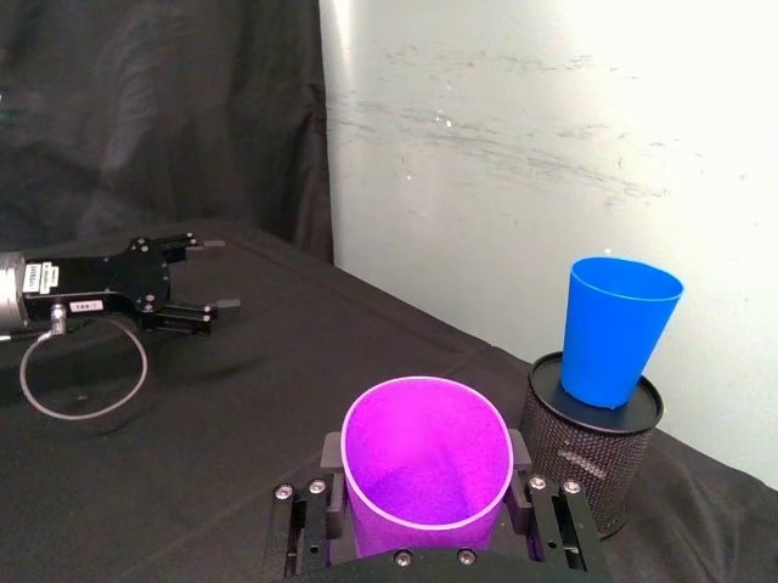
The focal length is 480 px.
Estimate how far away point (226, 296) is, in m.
0.61
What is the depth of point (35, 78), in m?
0.67
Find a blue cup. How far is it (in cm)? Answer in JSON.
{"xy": [623, 300], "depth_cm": 26.0}
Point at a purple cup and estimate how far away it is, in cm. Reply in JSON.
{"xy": [419, 422], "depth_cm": 16.4}
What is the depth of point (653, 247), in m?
0.66
